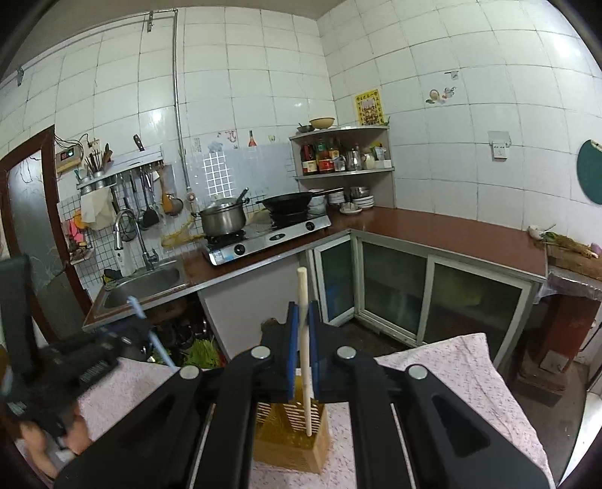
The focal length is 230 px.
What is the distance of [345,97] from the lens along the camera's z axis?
1680 mm

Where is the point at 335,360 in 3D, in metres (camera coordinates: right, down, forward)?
(0.012, 0.041, 0.076)

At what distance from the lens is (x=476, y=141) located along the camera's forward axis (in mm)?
980

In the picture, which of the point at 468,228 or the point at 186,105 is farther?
the point at 186,105

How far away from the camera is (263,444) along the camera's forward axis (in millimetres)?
201

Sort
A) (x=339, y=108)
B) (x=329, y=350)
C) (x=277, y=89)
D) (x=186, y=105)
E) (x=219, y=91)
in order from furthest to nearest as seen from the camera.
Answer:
(x=339, y=108), (x=277, y=89), (x=219, y=91), (x=186, y=105), (x=329, y=350)

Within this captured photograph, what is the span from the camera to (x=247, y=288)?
1126 mm

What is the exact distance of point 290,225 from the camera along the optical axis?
1.267 metres

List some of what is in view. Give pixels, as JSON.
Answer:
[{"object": "spoon", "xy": [160, 350]}, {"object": "pale wooden chopstick", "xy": [305, 361]}]

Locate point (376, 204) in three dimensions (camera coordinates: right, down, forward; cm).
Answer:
(62.0, -34.8, 182.3)

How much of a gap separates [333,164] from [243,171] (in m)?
0.648

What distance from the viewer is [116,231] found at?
2.848 feet

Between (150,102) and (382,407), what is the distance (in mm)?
1697

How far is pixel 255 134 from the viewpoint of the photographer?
149.8 cm

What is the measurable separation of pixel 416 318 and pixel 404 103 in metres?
1.415

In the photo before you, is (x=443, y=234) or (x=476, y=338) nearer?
(x=476, y=338)

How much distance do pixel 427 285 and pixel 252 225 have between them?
103.2cm

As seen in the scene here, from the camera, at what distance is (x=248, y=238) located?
112.4 centimetres
